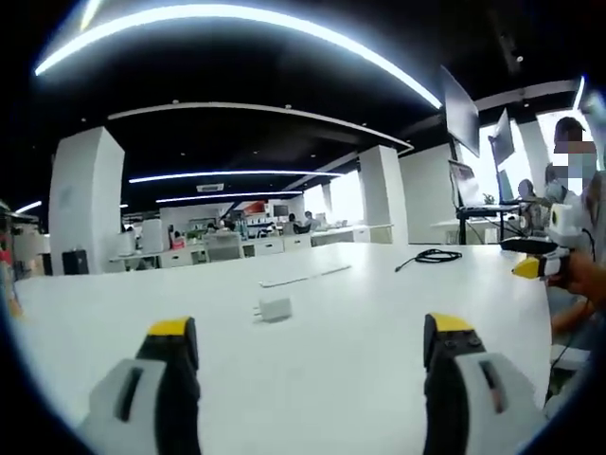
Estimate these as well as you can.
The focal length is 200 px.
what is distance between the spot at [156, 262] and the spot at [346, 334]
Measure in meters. 2.68
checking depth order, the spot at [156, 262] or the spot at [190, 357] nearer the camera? spot at [190, 357]
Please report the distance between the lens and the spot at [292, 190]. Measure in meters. 6.33
